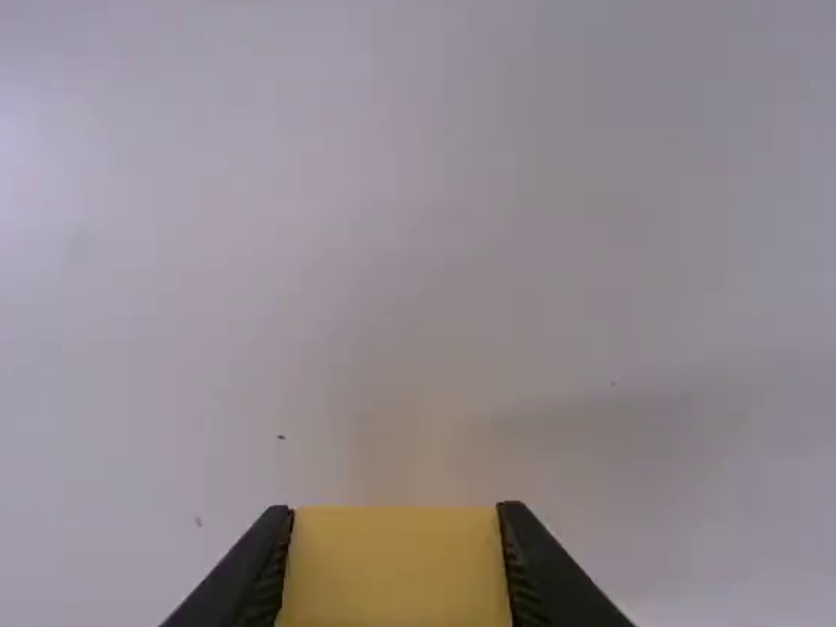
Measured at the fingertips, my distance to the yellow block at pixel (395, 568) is 1.4 centimeters.
